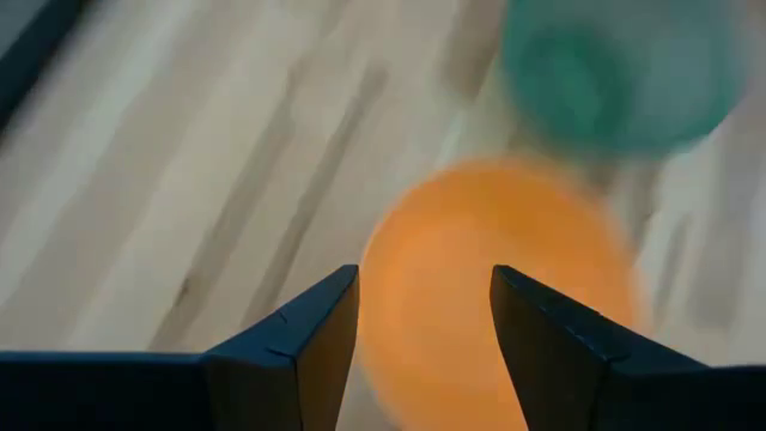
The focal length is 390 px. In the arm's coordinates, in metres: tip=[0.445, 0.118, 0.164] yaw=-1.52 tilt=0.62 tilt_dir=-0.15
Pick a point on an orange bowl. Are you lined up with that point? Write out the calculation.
Orange bowl: at (449, 281)
Where the gripper would land if lowered vertically: (369, 306)
Offset right in the picture ≈ 0.055 m
Offset up in the picture ≈ 0.017 m
Picture right, in the arm's axes = (cos(yaw), sin(yaw)) = (cos(-1.52), sin(-1.52)) = (0.051, -0.999)
Picture up, in the arm's axes = (-sin(yaw), cos(yaw)) = (0.999, 0.051)
Move = offset right × picture right + offset up × picture up = 0.055 × (0.051, -0.999) + 0.017 × (0.999, 0.051) = (0.020, -0.054) m
New position = tip + move = (0.445, 0.118) + (0.020, -0.054) = (0.465, 0.064) m
Length of the move = √(0.020² + (-0.054)²) = 0.058 m
Lined up (within 0.02 m)? 0.058 ≥ 0.02, so no
